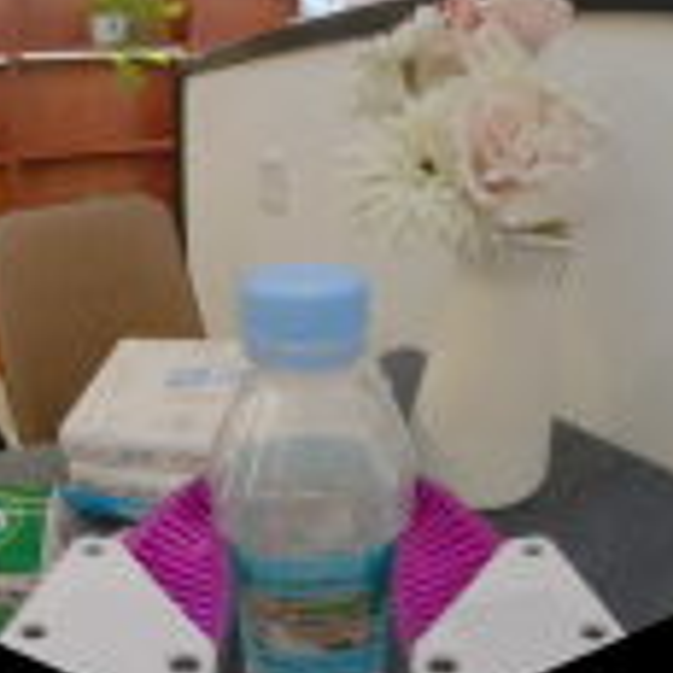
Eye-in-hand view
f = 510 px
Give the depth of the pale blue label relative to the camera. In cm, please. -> about 11 cm
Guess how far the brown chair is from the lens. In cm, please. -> about 83 cm
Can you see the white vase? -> yep
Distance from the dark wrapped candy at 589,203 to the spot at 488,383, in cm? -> This image doesn't seem to have a dark wrapped candy in it.
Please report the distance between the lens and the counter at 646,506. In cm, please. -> about 35 cm
